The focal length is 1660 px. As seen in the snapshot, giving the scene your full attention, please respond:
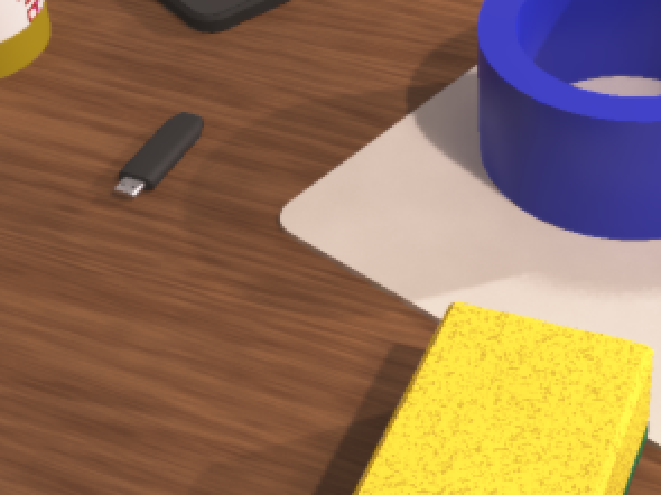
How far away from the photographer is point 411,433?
0.423 m

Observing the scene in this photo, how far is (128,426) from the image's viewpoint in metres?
0.484

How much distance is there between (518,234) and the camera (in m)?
0.529

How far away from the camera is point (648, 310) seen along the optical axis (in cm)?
49.8

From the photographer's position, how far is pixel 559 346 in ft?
1.449

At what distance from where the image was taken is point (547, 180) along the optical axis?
51.9cm
